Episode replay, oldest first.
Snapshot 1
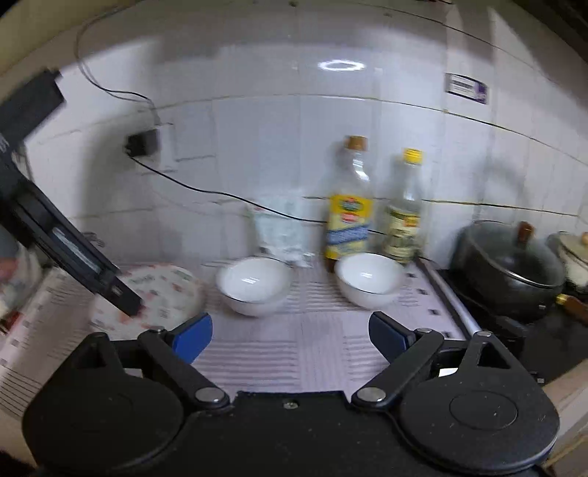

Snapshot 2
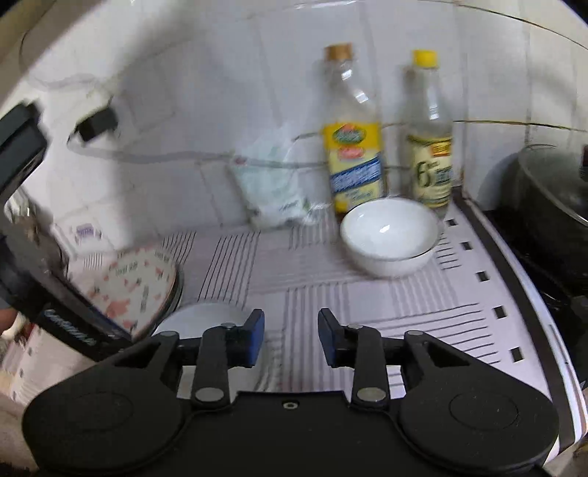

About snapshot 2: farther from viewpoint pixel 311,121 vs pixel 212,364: pixel 311,121
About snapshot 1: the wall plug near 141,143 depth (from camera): 38 centimeters
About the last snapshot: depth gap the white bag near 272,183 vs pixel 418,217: 7 centimeters
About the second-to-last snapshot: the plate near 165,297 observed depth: 43 centimeters
